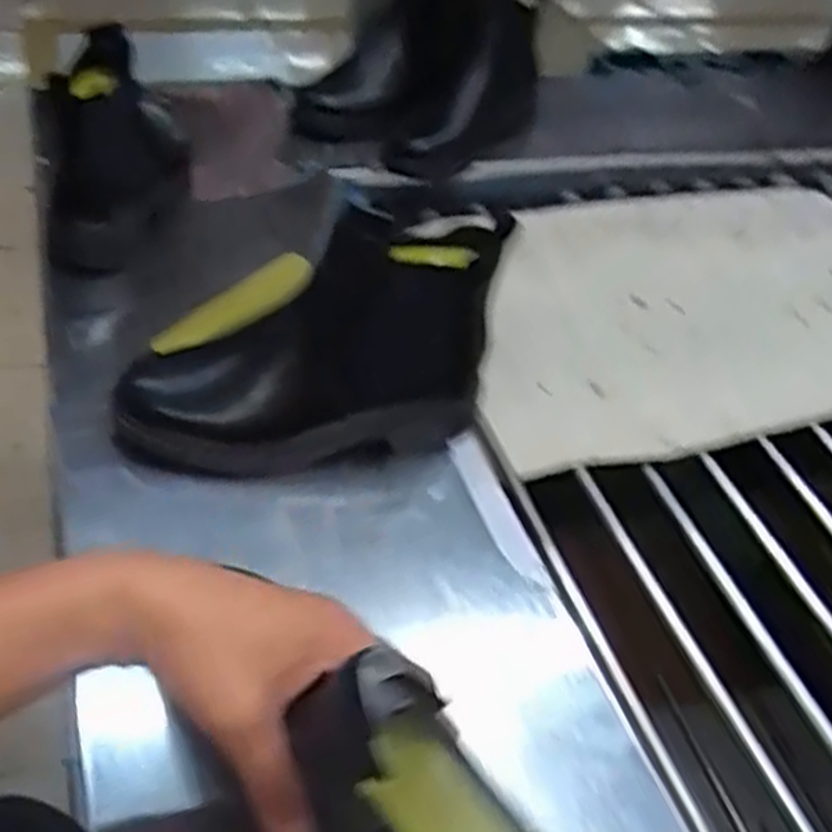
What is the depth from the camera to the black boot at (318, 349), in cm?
63.9
